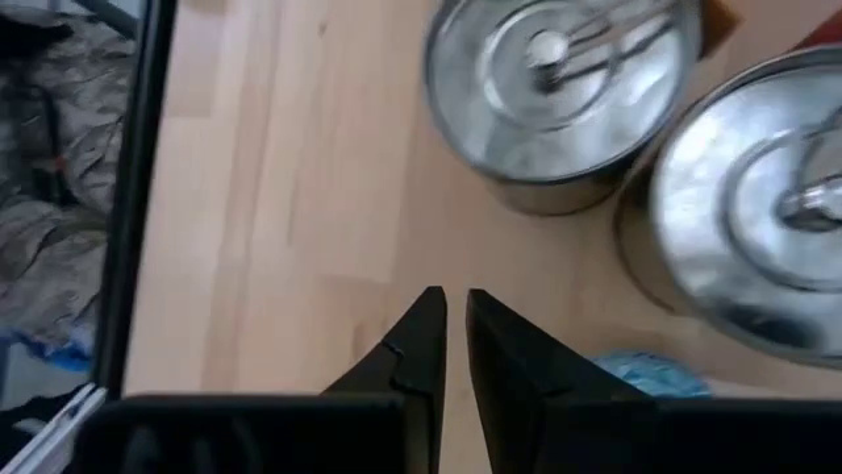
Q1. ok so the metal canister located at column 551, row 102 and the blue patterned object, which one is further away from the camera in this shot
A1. The blue patterned object, it's more distant.

